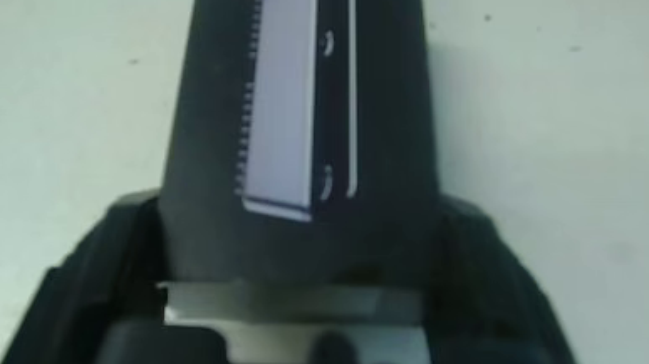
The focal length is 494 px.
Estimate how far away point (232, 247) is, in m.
0.096
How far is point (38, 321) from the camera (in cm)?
7.4
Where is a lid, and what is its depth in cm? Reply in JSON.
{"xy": [297, 87], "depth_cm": 10.9}
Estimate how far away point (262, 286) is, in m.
0.093
